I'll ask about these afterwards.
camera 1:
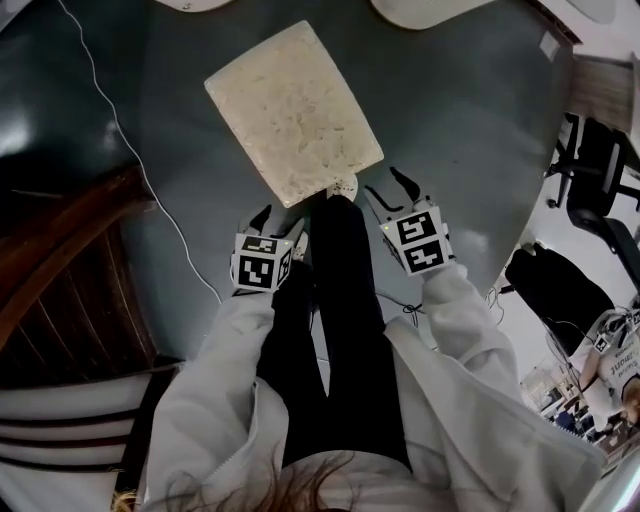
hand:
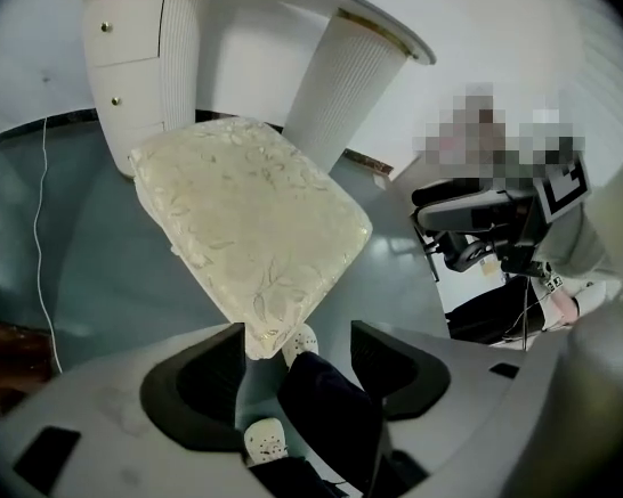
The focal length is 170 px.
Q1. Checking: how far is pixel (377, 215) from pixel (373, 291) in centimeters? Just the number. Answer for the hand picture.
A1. 48.8

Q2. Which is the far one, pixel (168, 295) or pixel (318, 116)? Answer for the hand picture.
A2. pixel (318, 116)

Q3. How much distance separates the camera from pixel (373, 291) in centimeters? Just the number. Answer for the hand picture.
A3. 75.2

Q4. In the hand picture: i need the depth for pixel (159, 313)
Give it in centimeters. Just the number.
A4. 38.7

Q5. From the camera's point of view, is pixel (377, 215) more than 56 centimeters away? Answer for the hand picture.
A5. yes

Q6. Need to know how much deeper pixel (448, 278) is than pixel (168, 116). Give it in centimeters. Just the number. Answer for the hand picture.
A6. 107.6

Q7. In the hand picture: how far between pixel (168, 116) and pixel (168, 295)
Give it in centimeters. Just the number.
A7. 59.8

